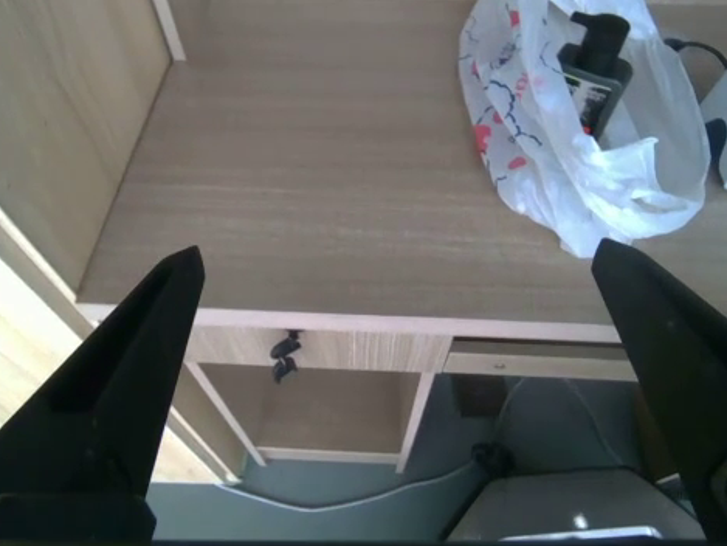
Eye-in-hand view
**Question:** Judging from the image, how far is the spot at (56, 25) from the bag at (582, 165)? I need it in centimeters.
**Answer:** 39.3

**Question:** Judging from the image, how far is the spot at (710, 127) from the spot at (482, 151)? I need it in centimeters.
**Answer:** 23.2

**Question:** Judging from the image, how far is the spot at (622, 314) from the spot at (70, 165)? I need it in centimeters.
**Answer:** 40.9

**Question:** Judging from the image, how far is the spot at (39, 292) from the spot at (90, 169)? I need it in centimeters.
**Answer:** 11.6

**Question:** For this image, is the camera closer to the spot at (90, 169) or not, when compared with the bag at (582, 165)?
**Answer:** No.

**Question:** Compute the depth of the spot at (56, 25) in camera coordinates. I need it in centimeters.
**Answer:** 37.2

